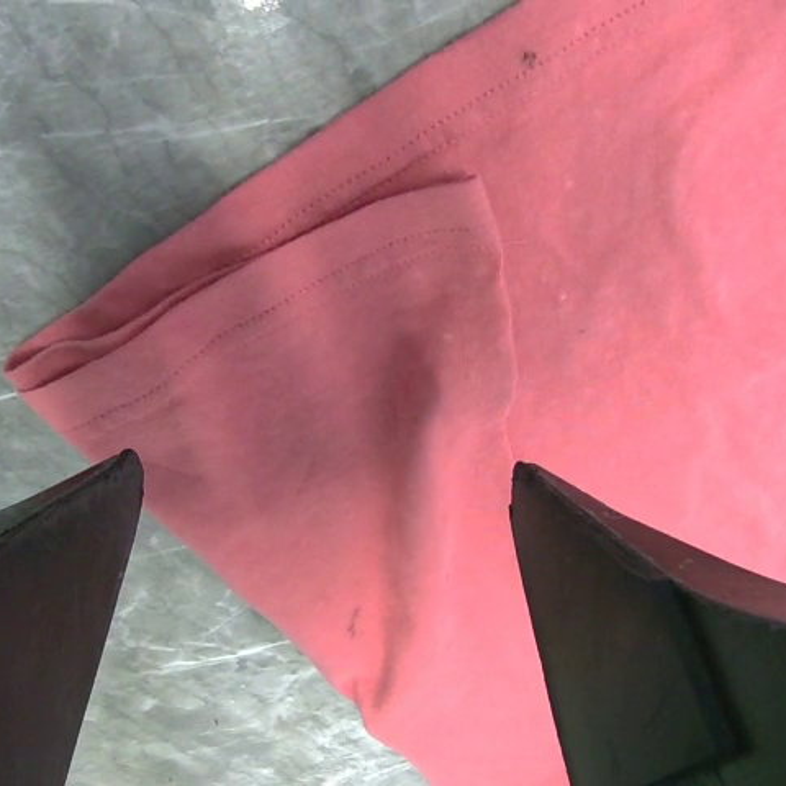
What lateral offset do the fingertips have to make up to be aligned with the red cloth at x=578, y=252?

74 mm right

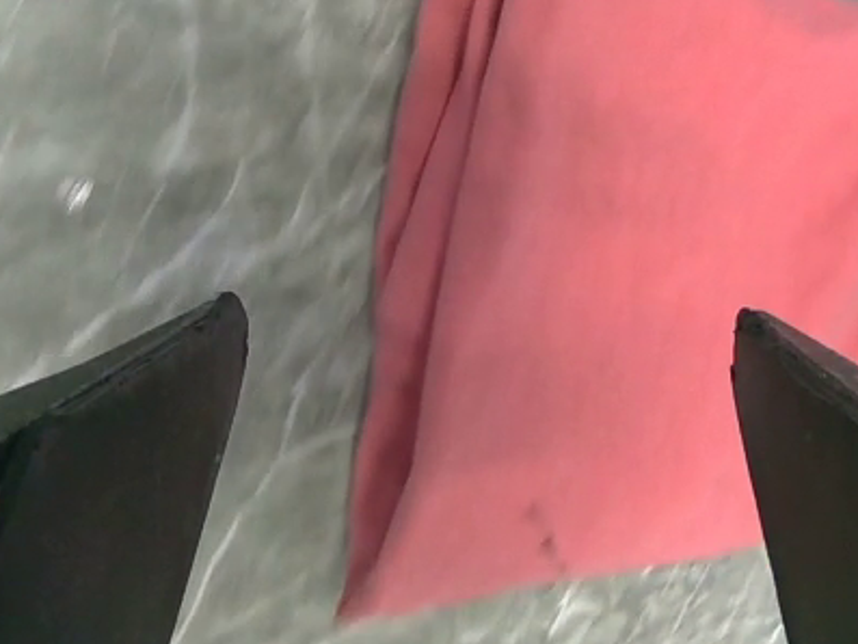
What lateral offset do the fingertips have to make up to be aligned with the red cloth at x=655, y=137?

48 mm right

